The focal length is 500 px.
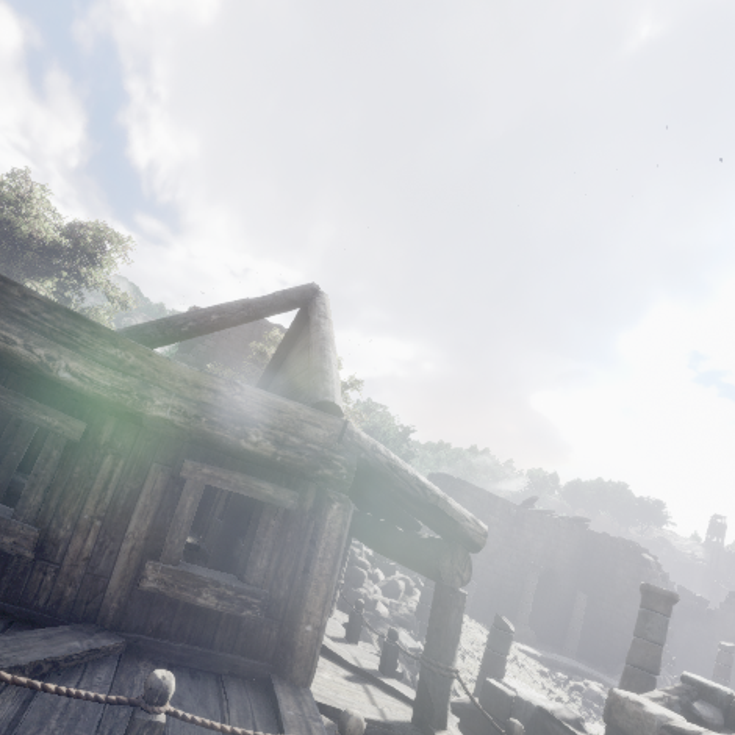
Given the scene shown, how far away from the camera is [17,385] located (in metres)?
4.94

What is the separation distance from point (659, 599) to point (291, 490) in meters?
7.59

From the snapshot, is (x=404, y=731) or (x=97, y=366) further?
(x=404, y=731)

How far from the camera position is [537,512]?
2971 cm

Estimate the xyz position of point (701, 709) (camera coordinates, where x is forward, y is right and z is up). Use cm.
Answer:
(584, 385, -399)

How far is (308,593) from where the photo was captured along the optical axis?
5.49m

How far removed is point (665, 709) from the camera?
18.7ft

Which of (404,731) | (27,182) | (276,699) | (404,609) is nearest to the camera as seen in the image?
(276,699)

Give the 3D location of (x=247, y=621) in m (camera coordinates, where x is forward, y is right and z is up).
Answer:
(5.30, -1.34, -2.84)

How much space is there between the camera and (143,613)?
4879mm

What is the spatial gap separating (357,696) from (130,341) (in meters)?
5.27

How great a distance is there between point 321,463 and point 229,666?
2.39 meters

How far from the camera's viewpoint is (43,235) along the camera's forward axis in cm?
1812

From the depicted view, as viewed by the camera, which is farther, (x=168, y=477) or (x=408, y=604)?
(x=408, y=604)

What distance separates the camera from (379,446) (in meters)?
6.32

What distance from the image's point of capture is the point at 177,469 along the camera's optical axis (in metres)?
5.31

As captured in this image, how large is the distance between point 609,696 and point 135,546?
18.9ft

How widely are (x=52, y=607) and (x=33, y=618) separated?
17 cm

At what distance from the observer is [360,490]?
24.7 feet

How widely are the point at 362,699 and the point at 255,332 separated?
81.5 ft

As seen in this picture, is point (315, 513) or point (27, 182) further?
point (27, 182)

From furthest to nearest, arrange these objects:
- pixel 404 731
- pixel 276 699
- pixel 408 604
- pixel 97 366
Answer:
pixel 408 604, pixel 404 731, pixel 97 366, pixel 276 699

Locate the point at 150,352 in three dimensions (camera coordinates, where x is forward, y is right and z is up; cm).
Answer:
(543, -242, 15)
